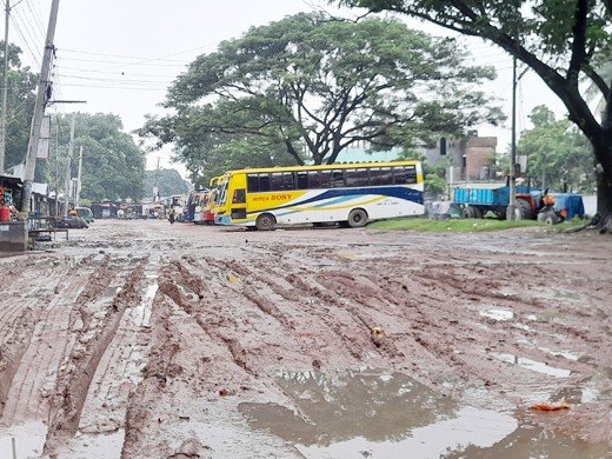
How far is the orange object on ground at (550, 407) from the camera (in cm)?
394.9
